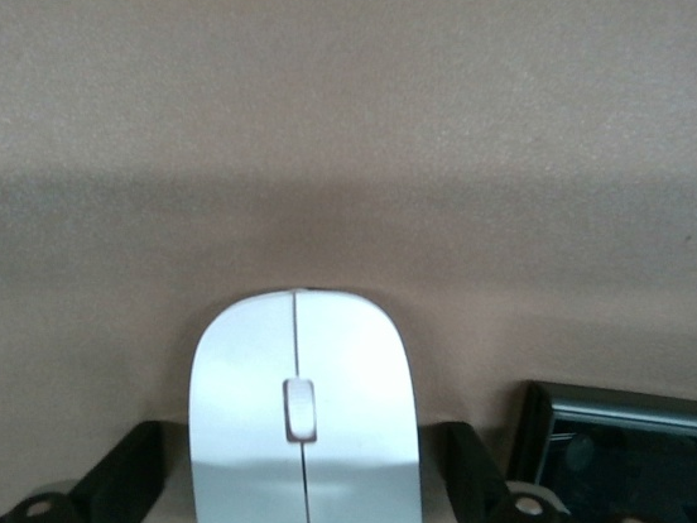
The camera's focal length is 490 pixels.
Please tell me whether the white mouse @ (302, 428) or the point at (666, 377) is farther from the camera.
A. the white mouse @ (302, 428) B. the point at (666, 377)
B.
For this image, determine the depth of the point at (448, 486).
A. 67 millimeters B. 317 millimeters C. 146 millimeters
C.
Camera-to-point at (330, 289) range?
A. 133 millimeters B. 61 millimeters
A.
How far back from the lens is the point at (107, 307)?
A. 132 millimeters B. 386 millimeters C. 226 millimeters
A.
